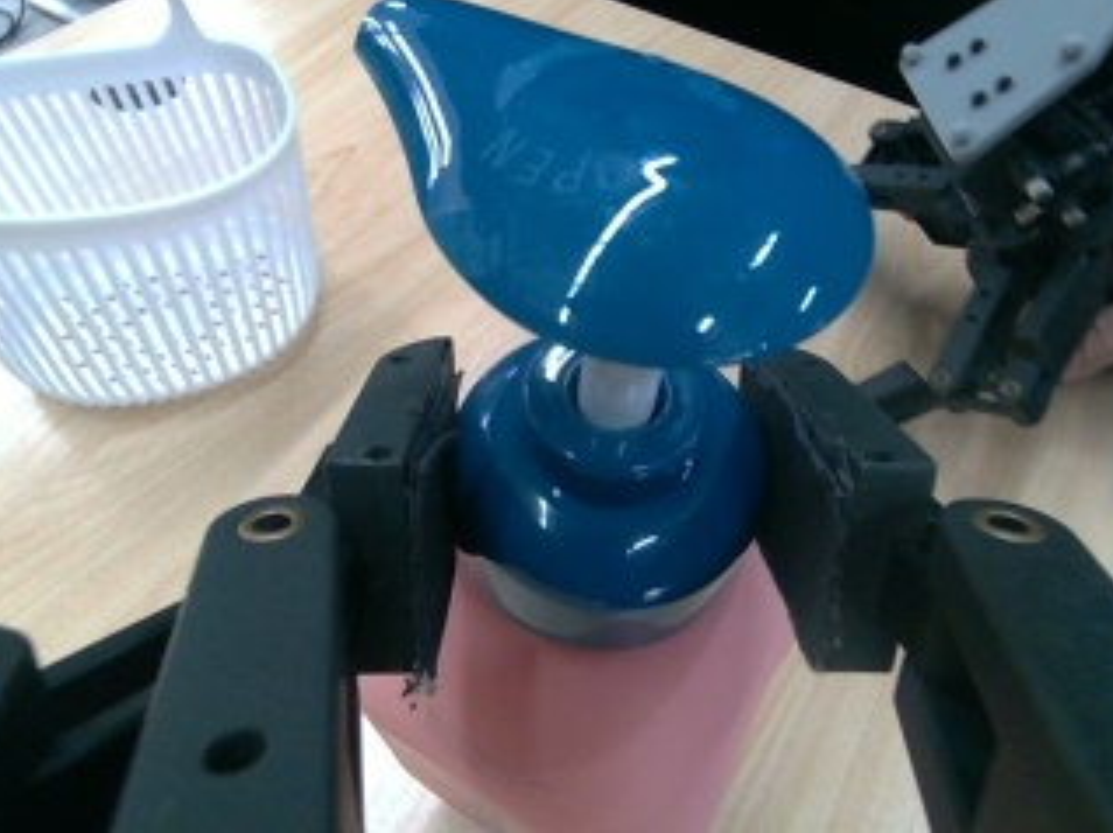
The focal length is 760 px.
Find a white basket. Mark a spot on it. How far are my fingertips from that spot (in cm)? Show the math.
Where the fingertips would meet: pixel (618, 456), depth ~ 11.2 cm
White basket: pixel (82, 180), depth ~ 29.6 cm
Forward = object depth - fingertip depth = 29.6 - 11.2 = 18.4 cm
Right of the fingertips ~ -19.3 cm
Down from the fingertips ~ -9.8 cm
Straight-line distance = sqrt(forward**2 + right**2 + down**2) = sqrt(18.4**2 + (-19.3)**2 + (-9.8)**2) = 28.4 cm
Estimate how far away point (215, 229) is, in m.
0.23
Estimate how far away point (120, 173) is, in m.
0.30
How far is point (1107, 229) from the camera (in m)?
0.24
